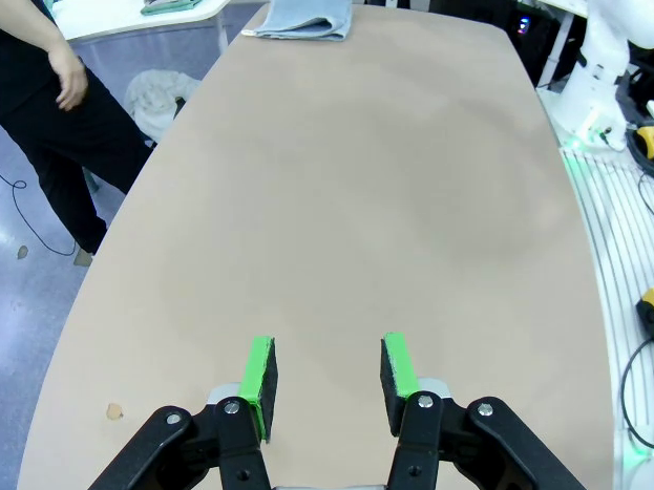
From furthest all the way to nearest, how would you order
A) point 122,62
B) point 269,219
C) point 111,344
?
point 122,62 → point 269,219 → point 111,344

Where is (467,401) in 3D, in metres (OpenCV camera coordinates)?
(0.127, 0.141, 0.308)

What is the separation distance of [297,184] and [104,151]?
2.398 ft

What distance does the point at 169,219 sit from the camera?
42.6cm

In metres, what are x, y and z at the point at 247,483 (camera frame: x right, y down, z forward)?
(-0.018, 0.052, 0.071)

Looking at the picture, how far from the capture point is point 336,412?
307mm

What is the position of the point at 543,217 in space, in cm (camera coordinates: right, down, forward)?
(27.4, -3.6, 43.0)

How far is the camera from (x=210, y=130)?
517 mm

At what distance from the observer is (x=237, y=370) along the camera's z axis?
0.328m

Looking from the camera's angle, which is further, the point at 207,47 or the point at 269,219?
the point at 207,47

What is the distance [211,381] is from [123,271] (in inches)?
6.68

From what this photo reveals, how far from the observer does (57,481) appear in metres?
0.250

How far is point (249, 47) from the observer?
668 mm

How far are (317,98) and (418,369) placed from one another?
1.387 feet

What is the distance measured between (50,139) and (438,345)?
978 mm

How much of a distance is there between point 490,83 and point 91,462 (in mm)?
793

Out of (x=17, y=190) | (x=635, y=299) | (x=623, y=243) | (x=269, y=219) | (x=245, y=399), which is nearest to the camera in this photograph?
(x=245, y=399)

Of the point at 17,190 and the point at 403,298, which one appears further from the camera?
the point at 17,190

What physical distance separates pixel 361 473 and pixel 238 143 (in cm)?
42.6

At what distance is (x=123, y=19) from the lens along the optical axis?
2.790 ft

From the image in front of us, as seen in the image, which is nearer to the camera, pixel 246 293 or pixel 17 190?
pixel 246 293

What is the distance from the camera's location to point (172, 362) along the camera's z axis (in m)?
0.330

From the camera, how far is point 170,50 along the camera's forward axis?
248.3cm
